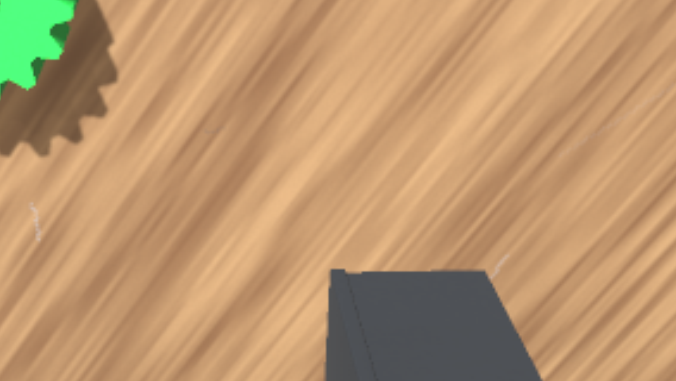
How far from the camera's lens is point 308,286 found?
0.214 m

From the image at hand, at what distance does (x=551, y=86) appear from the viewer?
0.206 metres

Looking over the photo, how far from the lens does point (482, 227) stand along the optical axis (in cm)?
21.5

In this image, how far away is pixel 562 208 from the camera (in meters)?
0.215

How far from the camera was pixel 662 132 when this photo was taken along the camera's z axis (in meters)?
0.212

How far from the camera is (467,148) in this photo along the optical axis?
0.683 feet

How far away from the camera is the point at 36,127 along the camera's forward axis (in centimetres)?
19.5

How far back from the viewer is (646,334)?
0.749ft

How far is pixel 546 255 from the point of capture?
219 mm
